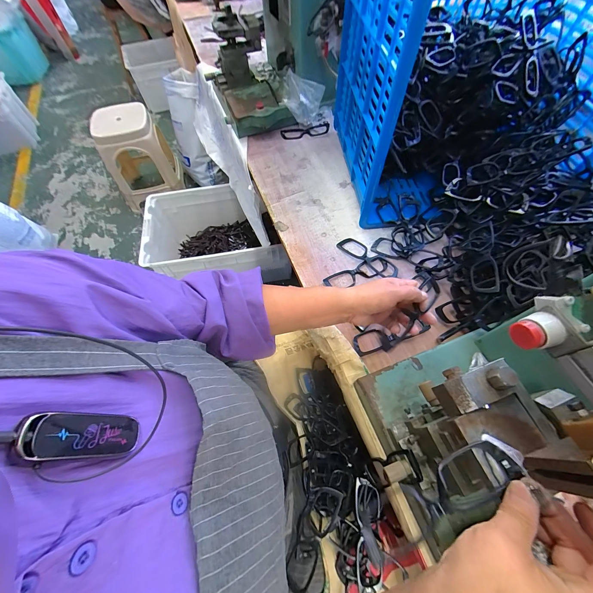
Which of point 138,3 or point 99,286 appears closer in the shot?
point 99,286

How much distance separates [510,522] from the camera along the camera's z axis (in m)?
0.19

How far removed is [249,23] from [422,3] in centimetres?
65.6

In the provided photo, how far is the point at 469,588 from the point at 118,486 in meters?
0.24

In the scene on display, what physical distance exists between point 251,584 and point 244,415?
11.3 centimetres

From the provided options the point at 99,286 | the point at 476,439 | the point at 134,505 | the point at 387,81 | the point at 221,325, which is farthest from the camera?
the point at 387,81

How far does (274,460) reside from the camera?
0.27 metres

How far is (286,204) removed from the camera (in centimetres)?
63.9

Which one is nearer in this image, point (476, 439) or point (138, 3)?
point (476, 439)

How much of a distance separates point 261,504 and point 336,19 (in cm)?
89.1

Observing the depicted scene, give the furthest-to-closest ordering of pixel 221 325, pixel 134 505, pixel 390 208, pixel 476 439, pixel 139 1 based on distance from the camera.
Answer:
1. pixel 139 1
2. pixel 390 208
3. pixel 221 325
4. pixel 476 439
5. pixel 134 505

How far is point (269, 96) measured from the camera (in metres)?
0.77

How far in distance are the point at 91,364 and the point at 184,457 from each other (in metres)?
0.10

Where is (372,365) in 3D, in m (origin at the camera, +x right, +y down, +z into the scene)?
(0.131, 0.118, 0.450)

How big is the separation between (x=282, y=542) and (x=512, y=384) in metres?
0.25

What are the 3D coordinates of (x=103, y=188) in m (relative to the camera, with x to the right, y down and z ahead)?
(-1.259, -0.706, 1.714)

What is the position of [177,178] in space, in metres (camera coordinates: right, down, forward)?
(-0.731, -0.720, 1.607)

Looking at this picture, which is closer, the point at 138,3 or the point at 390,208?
the point at 390,208

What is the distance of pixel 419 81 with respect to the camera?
50.5cm

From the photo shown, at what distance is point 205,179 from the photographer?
5.467 feet

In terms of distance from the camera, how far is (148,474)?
187 mm

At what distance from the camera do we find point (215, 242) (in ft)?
4.48

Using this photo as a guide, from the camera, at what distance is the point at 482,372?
0.25 m
